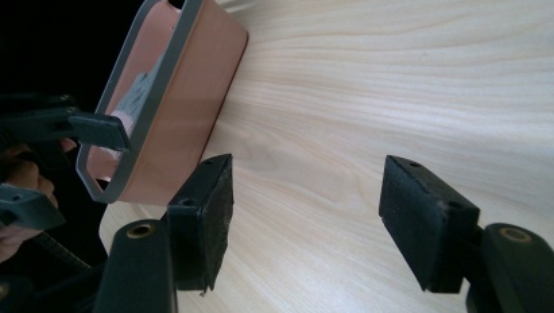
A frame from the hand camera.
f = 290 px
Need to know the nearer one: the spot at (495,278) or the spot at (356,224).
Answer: The spot at (495,278)
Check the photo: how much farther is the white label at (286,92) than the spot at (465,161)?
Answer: I can't answer that: there isn't a white label in the photo.
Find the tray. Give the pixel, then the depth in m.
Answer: (189,99), 0.327 metres
